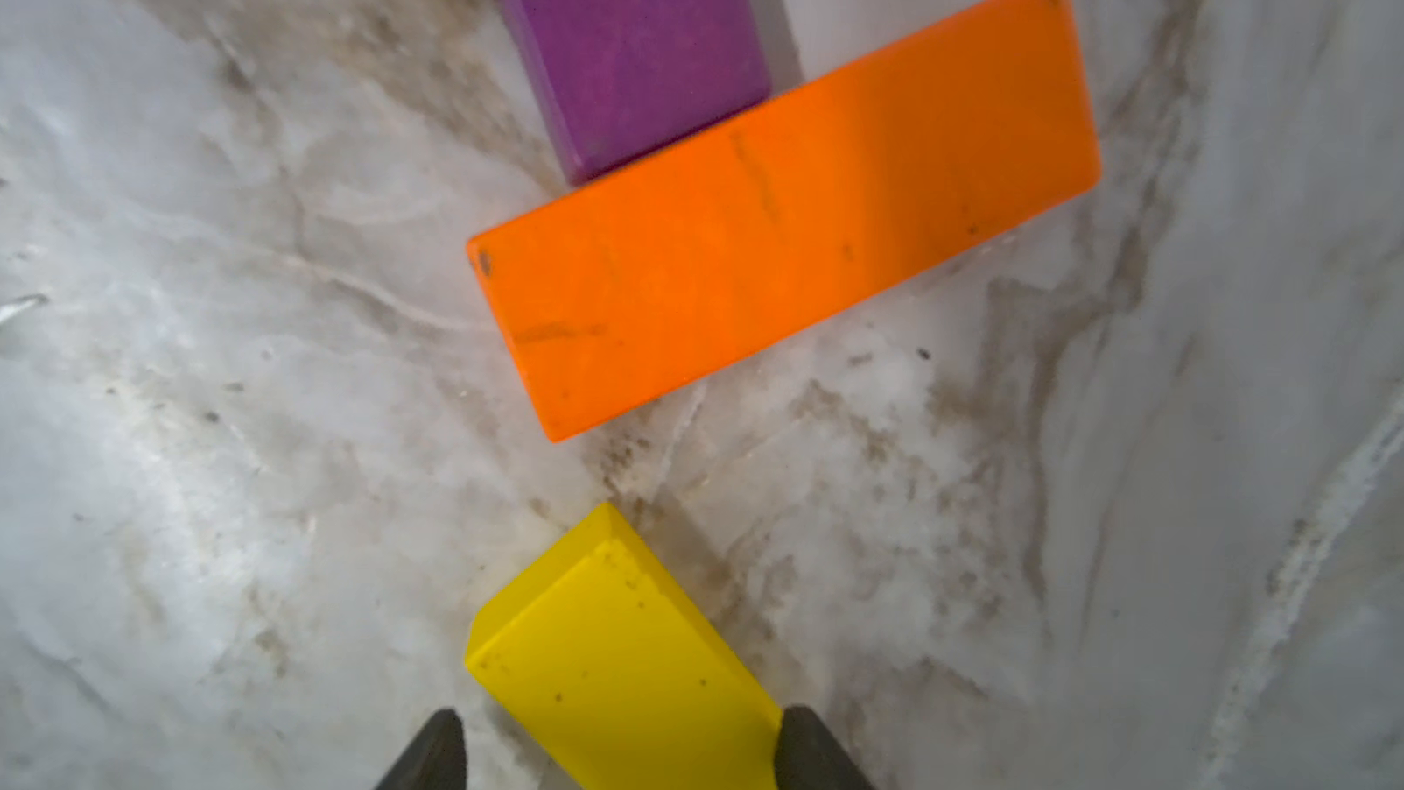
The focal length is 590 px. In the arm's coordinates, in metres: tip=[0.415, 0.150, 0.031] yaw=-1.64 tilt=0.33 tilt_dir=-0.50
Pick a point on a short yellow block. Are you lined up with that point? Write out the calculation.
Short yellow block: at (634, 694)
Where the gripper would land: (628, 740)
Gap right in the image ≈ 0.000 m
Gap up in the image ≈ 0.011 m
Image right, in the arm's axes = (cos(yaw), sin(yaw)) = (cos(-1.64), sin(-1.64)) = (-0.069, -0.998)
Image up, in the arm's axes = (-sin(yaw), cos(yaw)) = (0.998, -0.069)
Move = gap right × image right + gap up × image up = 0.000 × (-0.069, -0.998) + 0.011 × (0.998, -0.069) = (0.011, -0.001) m
New position = tip + move = (0.415, 0.150) + (0.011, -0.001) = (0.426, 0.149) m
Length of the move = √(0.011² + (-0.001)²) = 0.011 m
Lined up (within 0.02 m)? 0.011 < 0.02, so yes
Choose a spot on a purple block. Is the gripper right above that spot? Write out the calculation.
Purple block: at (625, 20)
Where the gripper would land: (628, 740)
Gap right in the image ≈ -0.002 m
Gap up in the image ≈ 0.098 m
Image right, in the arm's axes = (cos(yaw), sin(yaw)) = (cos(-1.64), sin(-1.64)) = (-0.069, -0.998)
Image up, in the arm's axes = (-sin(yaw), cos(yaw)) = (0.998, -0.069)
Move = gap right × image right + gap up × image up = -0.002 × (-0.069, -0.998) + 0.098 × (0.998, -0.069) = (0.098, -0.005) m
New position = tip + move = (0.415, 0.150) + (0.098, -0.005) = (0.513, 0.145) m
Length of the move = √(0.098² + (-0.005)²) = 0.098 m
Lined up (within 0.02 m)? 0.098 ≥ 0.02, so no
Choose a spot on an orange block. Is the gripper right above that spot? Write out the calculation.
Orange block: at (787, 200)
Where the gripper would land: (628, 740)
Gap right in the image ≈ 0.021 m
Gap up in the image ≈ 0.079 m
Image right, in the arm's axes = (cos(yaw), sin(yaw)) = (cos(-1.64), sin(-1.64)) = (-0.069, -0.998)
Image up, in the arm's axes = (-sin(yaw), cos(yaw)) = (0.998, -0.069)
Move = gap right × image right + gap up × image up = 0.021 × (-0.069, -0.998) + 0.079 × (0.998, -0.069) = (0.077, -0.026) m
New position = tip + move = (0.415, 0.150) + (0.077, -0.026) = (0.492, 0.124) m
Length of the move = √(0.077² + (-0.026)²) = 0.081 m
Lined up (within 0.02 m)? 0.081 ≥ 0.02, so no
